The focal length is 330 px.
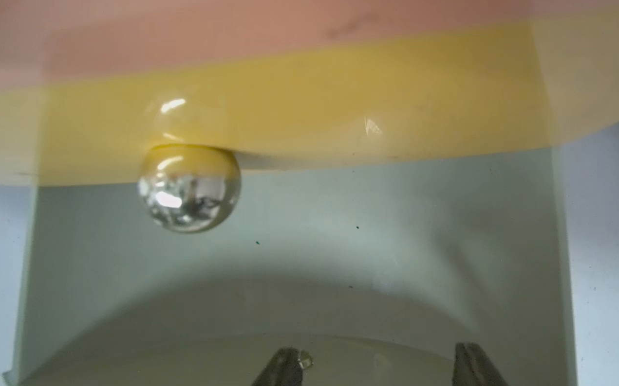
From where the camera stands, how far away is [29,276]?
0.526ft

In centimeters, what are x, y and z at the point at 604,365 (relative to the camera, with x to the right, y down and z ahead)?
(16.8, 9.2, 17.2)

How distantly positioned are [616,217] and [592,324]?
0.195ft

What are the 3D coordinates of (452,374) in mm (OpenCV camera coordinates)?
(69, 81, 155)

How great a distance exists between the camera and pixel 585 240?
0.17m

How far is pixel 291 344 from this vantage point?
19.0 cm

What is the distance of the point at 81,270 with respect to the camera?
173mm

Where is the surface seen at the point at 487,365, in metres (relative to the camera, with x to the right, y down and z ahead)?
(0.045, 0.040, 0.079)

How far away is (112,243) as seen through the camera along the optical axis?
181 mm

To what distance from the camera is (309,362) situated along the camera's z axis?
168 millimetres

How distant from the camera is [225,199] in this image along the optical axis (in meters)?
0.09

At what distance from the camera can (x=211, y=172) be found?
0.09 metres

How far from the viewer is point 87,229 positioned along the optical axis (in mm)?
174
